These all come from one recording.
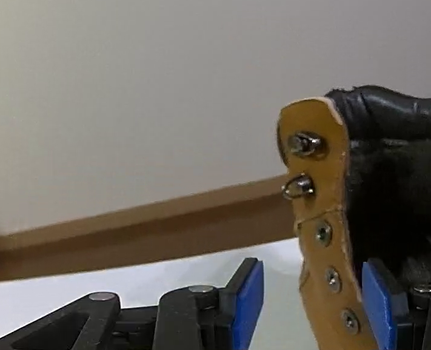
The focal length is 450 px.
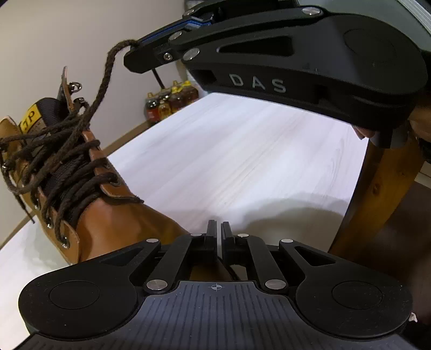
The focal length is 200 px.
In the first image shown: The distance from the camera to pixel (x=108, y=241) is 1.85 metres.
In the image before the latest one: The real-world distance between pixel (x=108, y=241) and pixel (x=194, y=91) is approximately 0.70 metres.
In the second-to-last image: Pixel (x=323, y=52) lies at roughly 1.77 metres from the camera.
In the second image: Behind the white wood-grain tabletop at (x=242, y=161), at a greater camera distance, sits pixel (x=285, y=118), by 0.09 metres.
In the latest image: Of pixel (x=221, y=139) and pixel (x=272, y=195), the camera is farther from pixel (x=221, y=139).
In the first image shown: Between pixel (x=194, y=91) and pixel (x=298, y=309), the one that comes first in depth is pixel (x=298, y=309).
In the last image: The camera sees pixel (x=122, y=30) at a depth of 1.37 metres.
